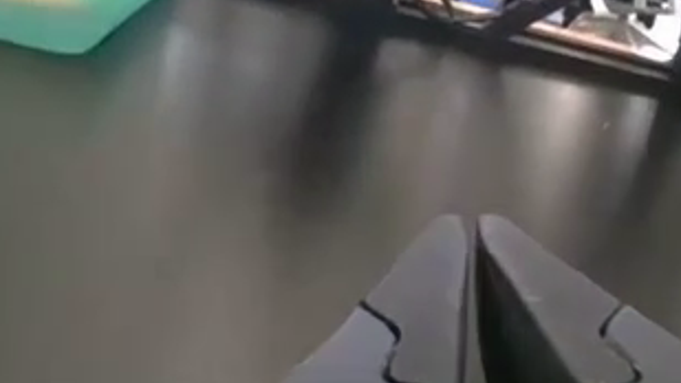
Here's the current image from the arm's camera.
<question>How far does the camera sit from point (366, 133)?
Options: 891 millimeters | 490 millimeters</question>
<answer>490 millimeters</answer>
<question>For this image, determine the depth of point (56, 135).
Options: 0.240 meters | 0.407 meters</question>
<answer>0.407 meters</answer>
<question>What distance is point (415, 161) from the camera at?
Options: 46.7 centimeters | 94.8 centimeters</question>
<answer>46.7 centimeters</answer>
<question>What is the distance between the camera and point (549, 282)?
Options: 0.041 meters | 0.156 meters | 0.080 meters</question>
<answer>0.080 meters</answer>
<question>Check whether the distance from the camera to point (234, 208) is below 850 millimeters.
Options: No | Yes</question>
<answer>Yes</answer>
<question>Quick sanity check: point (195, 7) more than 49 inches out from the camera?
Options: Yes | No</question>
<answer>No</answer>
